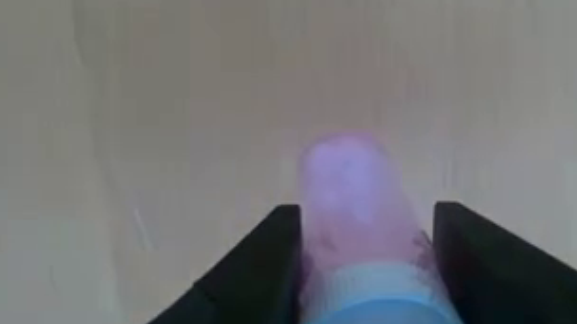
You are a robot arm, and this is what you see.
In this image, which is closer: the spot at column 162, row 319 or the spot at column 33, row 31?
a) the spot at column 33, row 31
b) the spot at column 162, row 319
b) the spot at column 162, row 319
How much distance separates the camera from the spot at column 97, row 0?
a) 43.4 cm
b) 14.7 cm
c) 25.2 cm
b) 14.7 cm
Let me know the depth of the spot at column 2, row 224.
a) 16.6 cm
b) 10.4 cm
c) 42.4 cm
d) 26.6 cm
a) 16.6 cm
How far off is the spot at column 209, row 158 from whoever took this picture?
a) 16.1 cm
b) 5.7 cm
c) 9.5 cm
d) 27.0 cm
a) 16.1 cm
